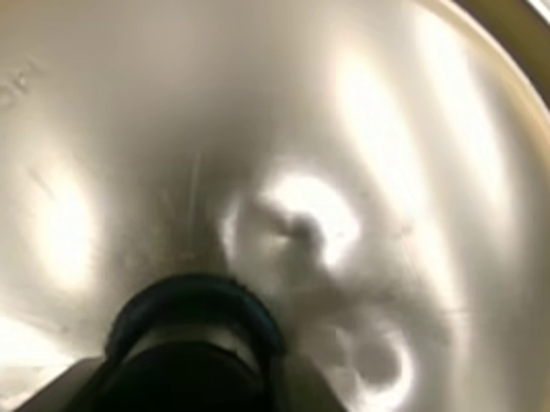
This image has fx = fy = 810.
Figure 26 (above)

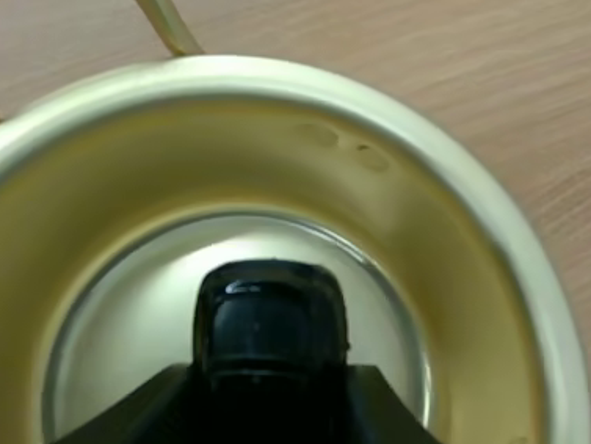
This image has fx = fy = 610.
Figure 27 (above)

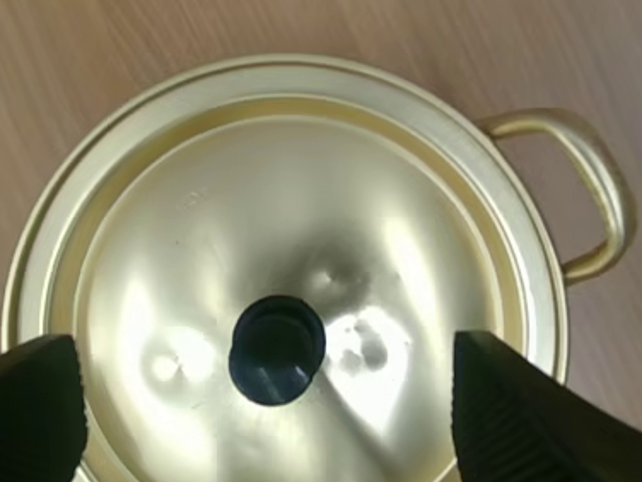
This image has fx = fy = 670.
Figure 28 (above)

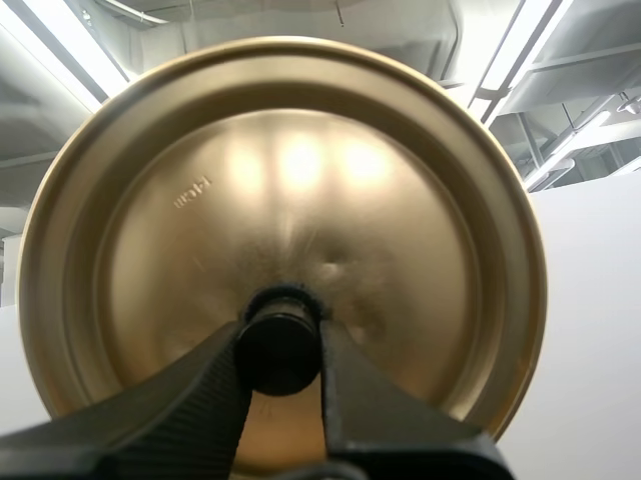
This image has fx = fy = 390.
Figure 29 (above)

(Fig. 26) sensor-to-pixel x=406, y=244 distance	0.15 m
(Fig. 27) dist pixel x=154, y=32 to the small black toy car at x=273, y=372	0.16 m
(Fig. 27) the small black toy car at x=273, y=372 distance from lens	0.11 m
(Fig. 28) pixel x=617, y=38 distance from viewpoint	0.26 m
